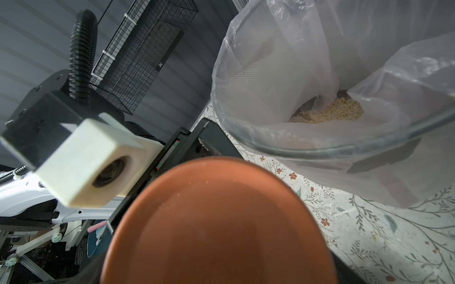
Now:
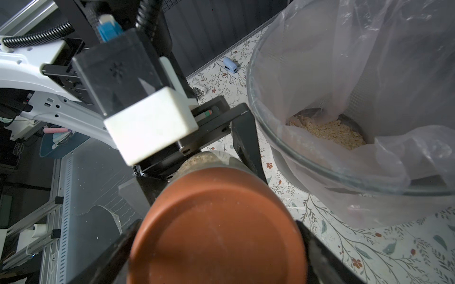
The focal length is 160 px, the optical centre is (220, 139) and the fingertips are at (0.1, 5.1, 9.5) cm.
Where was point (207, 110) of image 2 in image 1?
[175, 141]
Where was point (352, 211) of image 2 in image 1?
[393, 188]
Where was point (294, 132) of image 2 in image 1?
[267, 128]
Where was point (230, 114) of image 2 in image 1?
[195, 133]
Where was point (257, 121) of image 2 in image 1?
[230, 134]
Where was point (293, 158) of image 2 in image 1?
[279, 156]
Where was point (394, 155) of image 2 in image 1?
[378, 98]
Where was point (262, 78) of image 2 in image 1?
[230, 97]
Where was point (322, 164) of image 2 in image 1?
[304, 146]
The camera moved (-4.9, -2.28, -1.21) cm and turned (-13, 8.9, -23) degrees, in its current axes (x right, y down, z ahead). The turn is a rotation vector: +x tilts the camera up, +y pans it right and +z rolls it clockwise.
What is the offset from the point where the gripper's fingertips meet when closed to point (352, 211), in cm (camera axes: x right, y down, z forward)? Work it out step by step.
In image 1: (393, 188)
Lens distortion: small
Without the rotation = (393, 188) rotated by (13, -8.9, 23) degrees = (318, 194)
Parallax in x = 318 − 352 = -34 px
Pixels from centre = 318 − 220 = 98 px
Depth = (focal length × move right − pixels from centre × move ahead) ÷ parallax = (160 × (-4.9) − 98 × (-1.21)) ÷ (-34) = (-784 − (-118.58)) ÷ (-34) = -665.42 ÷ (-34) = 19.6 cm
Right of the camera ≈ 16.2 cm
Down from the camera ≈ 8.3 cm
Offset = (right, down, depth) − fingertips = (16.2, 8.3, 19.6) − (0.1, 5.1, 9.5) = (16.1, 3.2, 10.1) cm
Between the fingers? no
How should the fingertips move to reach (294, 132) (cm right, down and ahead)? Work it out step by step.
In image 1: (267, 128)
Lens distortion: small
Without the rotation = (267, 128) rotated by (13, -8.9, 23) degrees = (250, 107)
Parallax in x = 250 − 294 = -44 px
Pixels from centre = 250 − 220 = 30 px
Depth = (focal length × move right − pixels from centre × move ahead) ÷ parallax = (160 × (-4.9) − 30 × (-1.21)) ÷ (-44) = (-784 − (-36.3)) ÷ (-44) = -747.7 ÷ (-44) = 17.0 cm
Right of the camera = (x − centre x) × depth ÷ focal length = (294 − 220) × 17.0 ÷ 160 = 7.9 cm
Down from the camera = (y − centre y) × depth ÷ focal length = (132 − 139) × 17.0 ÷ 160 = -0.7 cm
Offset = (right, down, depth) − fingertips = (7.9, -0.7, 17.0) − (0.1, 5.1, 9.5) = (7.8, -5.8, 7.5) cm
Between the fingers? no
